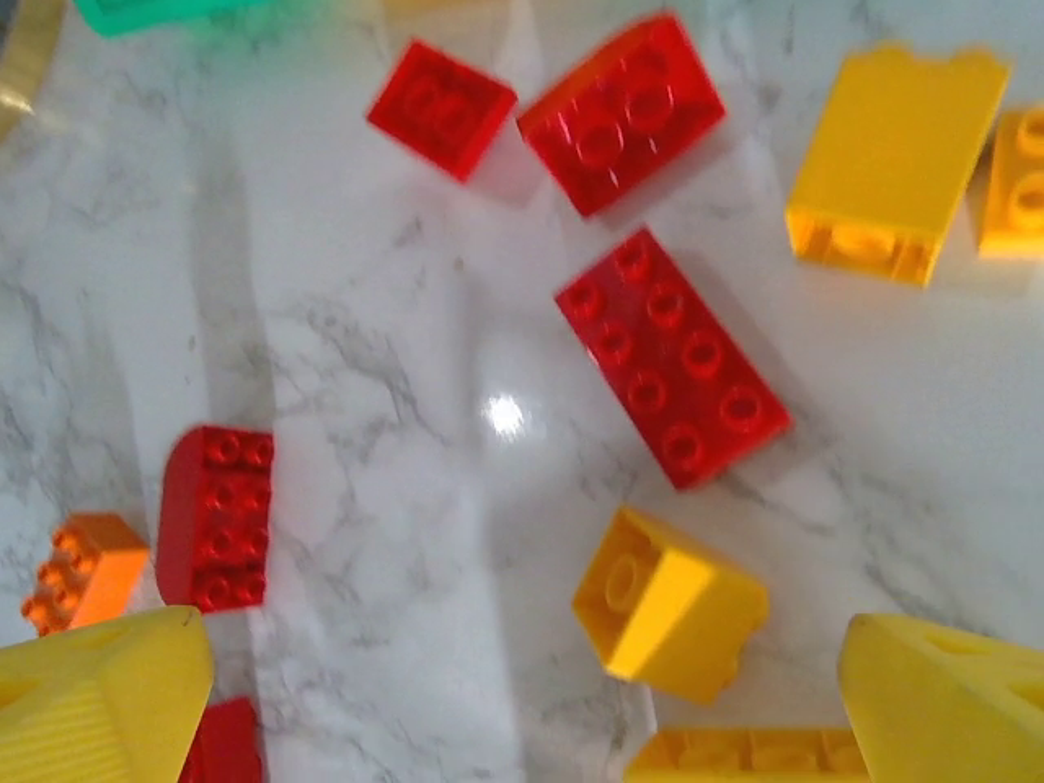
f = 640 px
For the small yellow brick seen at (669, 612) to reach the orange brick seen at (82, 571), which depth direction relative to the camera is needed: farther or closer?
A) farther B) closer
A)
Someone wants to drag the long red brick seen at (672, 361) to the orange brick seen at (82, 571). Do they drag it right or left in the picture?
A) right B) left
B)
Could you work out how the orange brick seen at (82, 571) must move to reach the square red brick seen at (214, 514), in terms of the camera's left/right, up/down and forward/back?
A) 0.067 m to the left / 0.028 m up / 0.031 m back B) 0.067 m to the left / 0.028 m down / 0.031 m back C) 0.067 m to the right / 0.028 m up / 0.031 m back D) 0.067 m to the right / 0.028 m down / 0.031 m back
C)
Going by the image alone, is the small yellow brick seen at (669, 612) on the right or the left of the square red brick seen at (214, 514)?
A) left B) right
B)
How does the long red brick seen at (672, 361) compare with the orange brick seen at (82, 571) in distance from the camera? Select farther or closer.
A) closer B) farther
A)
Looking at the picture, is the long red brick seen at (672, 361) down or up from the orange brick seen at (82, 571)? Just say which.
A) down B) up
B)
